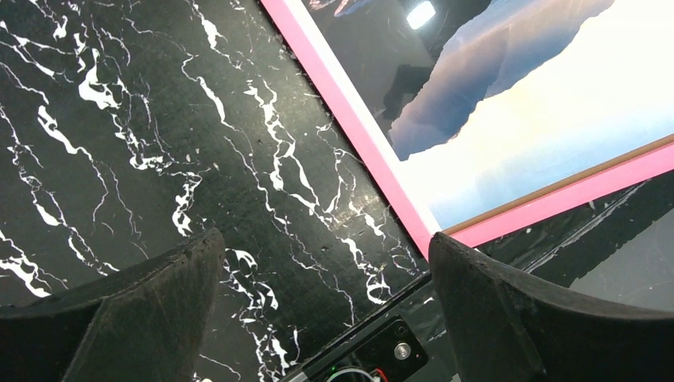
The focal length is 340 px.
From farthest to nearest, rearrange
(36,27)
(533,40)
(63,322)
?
1. (533,40)
2. (36,27)
3. (63,322)

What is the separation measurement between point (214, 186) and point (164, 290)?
270 millimetres

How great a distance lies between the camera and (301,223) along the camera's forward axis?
1.221 feet

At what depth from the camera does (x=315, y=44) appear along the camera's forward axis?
35.6 cm

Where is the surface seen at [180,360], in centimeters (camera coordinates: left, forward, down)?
(4.8, 10.7, 5.2)

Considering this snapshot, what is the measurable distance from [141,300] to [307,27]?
1.093 ft

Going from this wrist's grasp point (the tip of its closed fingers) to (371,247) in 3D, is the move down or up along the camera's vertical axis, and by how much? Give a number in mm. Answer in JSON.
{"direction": "down", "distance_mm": 42}

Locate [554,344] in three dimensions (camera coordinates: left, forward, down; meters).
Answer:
(-0.044, 0.067, 0.030)

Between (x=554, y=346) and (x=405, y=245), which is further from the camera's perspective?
(x=405, y=245)

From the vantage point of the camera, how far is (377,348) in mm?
401

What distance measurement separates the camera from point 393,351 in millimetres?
405

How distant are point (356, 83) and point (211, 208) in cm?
20.1

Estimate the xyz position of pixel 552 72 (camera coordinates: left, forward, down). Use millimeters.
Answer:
(-246, 377, -136)

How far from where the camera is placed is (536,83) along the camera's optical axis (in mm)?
379

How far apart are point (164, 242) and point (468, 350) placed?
0.325 m

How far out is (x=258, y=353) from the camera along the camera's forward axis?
1.237 ft

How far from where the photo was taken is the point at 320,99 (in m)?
0.364

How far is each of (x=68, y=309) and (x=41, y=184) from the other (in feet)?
1.155

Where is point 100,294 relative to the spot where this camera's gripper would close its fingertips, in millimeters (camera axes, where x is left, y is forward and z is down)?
(50, -71, 5)

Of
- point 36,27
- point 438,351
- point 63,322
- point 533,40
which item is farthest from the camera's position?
point 438,351

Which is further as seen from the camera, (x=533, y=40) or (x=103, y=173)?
(x=533, y=40)

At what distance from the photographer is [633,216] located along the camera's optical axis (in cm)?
43.7

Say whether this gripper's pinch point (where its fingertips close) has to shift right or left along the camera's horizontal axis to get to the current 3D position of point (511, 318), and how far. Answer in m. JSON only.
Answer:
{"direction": "right", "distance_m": 0.046}

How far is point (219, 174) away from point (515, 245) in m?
0.355

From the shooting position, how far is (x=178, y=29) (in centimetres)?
33.6

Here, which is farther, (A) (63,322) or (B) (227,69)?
(B) (227,69)

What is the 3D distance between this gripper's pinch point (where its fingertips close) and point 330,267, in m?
0.240
